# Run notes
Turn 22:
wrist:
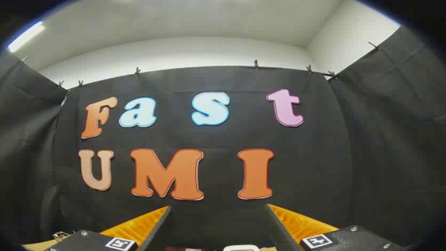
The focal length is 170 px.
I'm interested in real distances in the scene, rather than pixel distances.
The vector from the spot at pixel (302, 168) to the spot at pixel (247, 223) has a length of 0.384 m.
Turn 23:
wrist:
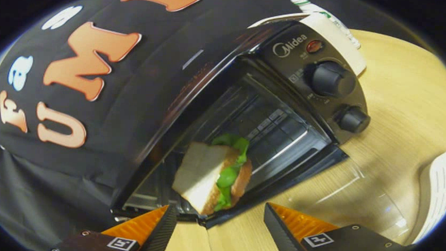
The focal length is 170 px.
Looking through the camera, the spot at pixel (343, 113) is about 0.145 m away.
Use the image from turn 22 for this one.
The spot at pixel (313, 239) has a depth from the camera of 0.062 m.
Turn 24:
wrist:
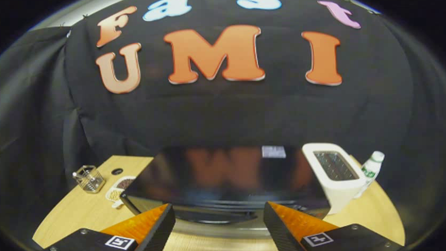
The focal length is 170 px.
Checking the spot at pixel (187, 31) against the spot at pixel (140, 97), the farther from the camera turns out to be the spot at pixel (140, 97).
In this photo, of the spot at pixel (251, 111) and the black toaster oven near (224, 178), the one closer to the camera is the black toaster oven near (224, 178).
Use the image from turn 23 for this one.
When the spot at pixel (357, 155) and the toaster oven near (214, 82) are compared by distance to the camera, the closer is the toaster oven near (214, 82).
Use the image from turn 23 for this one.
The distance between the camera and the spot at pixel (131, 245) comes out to 0.057 m.
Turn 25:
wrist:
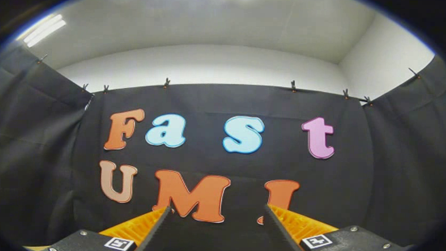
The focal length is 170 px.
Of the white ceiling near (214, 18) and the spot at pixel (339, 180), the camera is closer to the spot at pixel (339, 180).
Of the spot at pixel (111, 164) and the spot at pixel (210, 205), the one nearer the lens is the spot at pixel (210, 205).
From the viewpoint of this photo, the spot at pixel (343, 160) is 0.679 m away.
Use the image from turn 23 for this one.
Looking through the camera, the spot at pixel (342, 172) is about 0.172 m away.
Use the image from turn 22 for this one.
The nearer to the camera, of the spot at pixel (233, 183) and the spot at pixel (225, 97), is the spot at pixel (233, 183).
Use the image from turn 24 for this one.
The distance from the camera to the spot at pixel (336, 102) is 0.514 m.
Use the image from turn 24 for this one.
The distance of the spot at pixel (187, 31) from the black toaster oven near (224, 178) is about 0.522 m.
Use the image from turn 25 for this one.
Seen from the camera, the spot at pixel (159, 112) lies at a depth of 0.828 m.
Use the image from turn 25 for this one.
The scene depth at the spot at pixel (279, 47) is 1.715 m.
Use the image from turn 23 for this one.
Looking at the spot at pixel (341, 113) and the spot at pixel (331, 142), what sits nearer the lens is the spot at pixel (341, 113).
